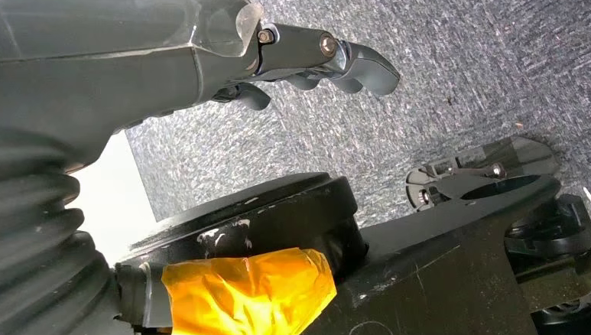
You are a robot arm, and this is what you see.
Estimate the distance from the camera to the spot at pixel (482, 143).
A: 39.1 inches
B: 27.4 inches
A: 39.1 inches
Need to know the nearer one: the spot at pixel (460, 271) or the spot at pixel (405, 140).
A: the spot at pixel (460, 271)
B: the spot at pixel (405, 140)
A: the spot at pixel (460, 271)
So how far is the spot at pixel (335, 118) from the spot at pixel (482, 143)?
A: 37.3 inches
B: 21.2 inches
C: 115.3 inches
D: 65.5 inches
B: 21.2 inches
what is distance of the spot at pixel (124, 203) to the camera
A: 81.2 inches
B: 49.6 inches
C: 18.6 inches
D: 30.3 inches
A: 81.2 inches
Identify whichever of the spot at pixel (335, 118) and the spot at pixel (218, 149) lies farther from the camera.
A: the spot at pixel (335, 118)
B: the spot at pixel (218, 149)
B: the spot at pixel (218, 149)
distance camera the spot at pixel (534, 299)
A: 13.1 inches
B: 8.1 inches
B: 8.1 inches
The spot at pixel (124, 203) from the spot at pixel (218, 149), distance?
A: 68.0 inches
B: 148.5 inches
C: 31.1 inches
C: 31.1 inches
